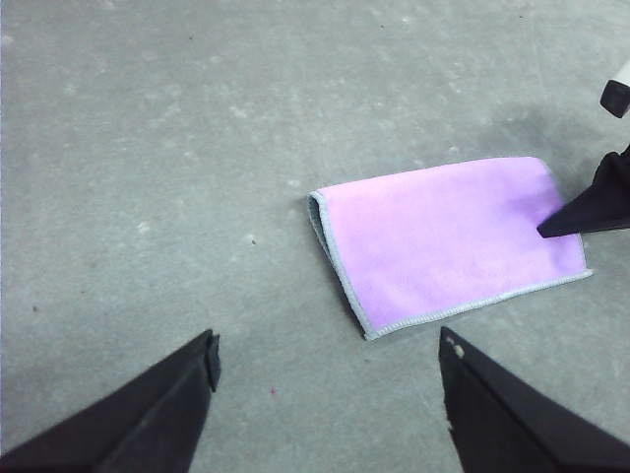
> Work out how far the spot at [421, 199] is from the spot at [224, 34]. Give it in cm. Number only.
27
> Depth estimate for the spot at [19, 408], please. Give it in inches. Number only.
10
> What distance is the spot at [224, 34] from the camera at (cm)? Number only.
47
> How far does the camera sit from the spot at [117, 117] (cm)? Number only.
38
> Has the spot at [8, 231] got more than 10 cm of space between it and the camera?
yes
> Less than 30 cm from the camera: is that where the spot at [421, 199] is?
no
